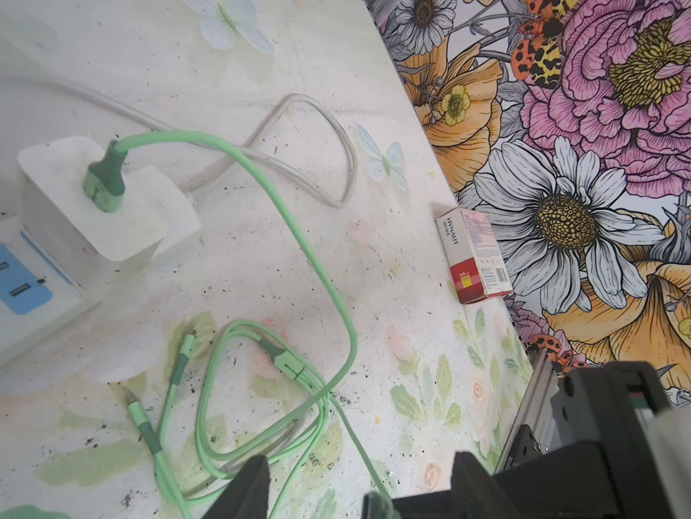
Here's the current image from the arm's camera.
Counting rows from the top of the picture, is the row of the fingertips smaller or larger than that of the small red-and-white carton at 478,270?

larger

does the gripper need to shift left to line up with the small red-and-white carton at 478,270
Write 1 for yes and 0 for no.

0

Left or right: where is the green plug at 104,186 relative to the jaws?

left

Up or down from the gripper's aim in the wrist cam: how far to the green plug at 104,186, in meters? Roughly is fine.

0.06 m up

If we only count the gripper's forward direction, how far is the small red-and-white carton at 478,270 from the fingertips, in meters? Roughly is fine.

0.39 m

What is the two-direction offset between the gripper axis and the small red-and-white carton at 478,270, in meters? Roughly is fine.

0.17 m right, 0.11 m down

